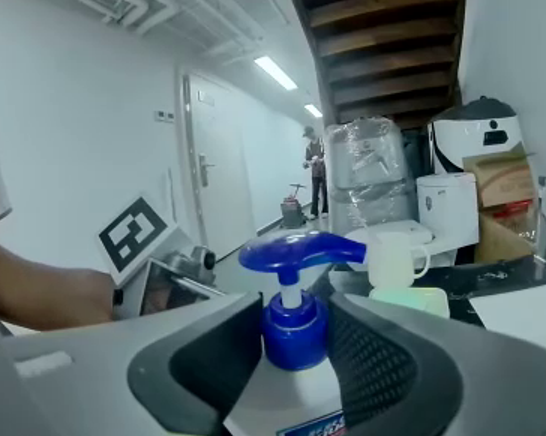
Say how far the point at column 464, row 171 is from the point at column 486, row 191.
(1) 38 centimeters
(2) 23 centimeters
(2)
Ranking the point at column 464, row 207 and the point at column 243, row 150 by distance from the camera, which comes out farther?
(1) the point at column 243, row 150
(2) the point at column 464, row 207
(1)
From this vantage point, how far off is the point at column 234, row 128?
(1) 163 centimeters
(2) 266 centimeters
(2)
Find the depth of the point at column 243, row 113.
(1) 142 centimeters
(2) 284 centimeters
(2)
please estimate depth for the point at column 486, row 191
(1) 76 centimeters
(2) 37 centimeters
(1)
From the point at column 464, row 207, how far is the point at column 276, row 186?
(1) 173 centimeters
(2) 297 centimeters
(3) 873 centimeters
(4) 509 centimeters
(2)
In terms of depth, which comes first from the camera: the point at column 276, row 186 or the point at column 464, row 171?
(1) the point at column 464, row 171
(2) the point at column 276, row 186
(1)
